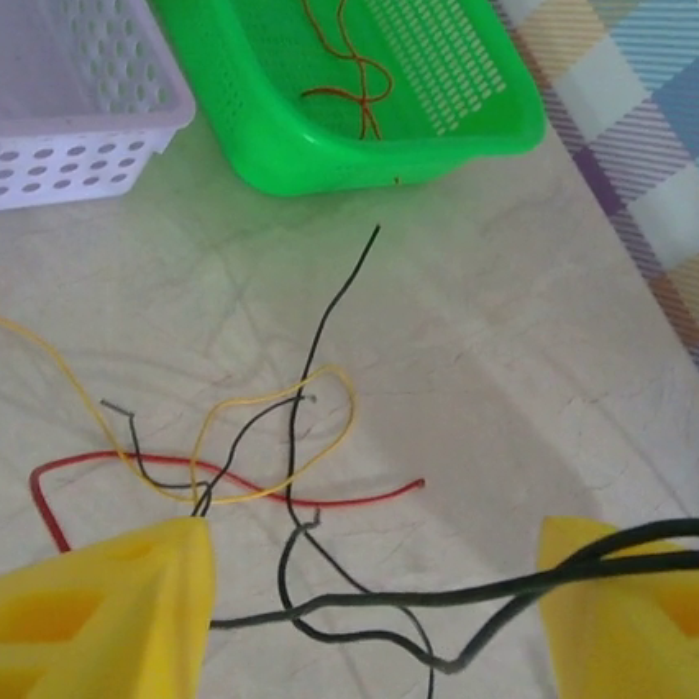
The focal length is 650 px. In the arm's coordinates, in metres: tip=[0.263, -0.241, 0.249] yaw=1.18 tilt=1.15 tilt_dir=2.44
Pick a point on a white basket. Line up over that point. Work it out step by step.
White basket: pixel (20, 82)
Spot straight below the gripper: (46, 675)
Offset right in the image ~ -0.091 m
Offset up in the image ~ 0.284 m
Image right, in the arm's axes = (cos(yaw), sin(yaw)) = (cos(1.18), sin(1.18)) = (0.381, 0.925)
Image up, in the arm's axes = (-sin(yaw), cos(yaw)) = (-0.925, 0.381)
Move = offset right * image right + offset up * image up = -0.091 * (0.381, 0.925) + 0.284 * (-0.925, 0.381) = (-0.297, 0.024) m
New position = tip + move = (0.263, -0.241) + (-0.297, 0.024) = (-0.034, -0.217) m
Length of the move = sqrt((-0.297)**2 + 0.024**2) = 0.298 m
Already lined up (within 0.02 m)? 0.298 >= 0.02, so no
